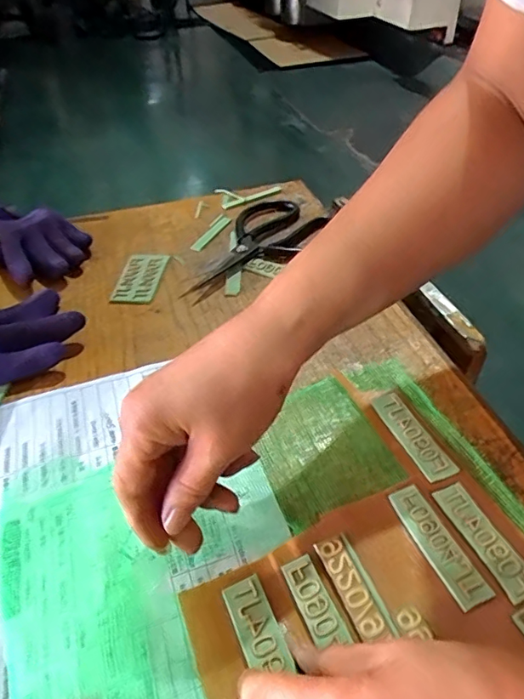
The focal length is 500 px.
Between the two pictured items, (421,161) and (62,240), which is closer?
(421,161)

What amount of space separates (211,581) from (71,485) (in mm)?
114

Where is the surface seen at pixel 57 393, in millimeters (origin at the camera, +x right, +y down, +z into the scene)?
(-156, 33, 384)

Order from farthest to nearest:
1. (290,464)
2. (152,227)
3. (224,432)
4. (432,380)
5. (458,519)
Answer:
(152,227) > (432,380) > (290,464) > (458,519) > (224,432)

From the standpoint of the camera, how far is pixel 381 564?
0.280 m

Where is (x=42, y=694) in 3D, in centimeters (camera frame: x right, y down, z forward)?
(-10.5, 16.5, 24.1)

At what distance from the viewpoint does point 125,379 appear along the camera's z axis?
39.4cm

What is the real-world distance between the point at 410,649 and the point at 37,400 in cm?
30.1

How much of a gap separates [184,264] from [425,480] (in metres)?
0.314

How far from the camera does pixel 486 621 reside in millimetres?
260

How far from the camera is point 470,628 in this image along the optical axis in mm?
258

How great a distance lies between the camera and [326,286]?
24.8 cm

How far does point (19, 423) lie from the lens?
0.363 m

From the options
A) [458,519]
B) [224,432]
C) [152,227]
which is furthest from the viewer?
[152,227]

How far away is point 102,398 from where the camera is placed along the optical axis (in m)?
0.379

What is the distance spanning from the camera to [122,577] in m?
0.285

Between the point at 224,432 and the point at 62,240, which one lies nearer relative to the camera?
the point at 224,432

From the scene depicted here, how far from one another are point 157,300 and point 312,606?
0.975 ft

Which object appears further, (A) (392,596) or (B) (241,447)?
(A) (392,596)

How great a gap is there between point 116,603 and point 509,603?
0.211m

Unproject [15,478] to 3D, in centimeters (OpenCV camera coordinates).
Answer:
(-16.1, 8.4, 32.9)

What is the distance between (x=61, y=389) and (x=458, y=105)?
0.332 metres

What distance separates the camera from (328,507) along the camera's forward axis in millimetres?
309
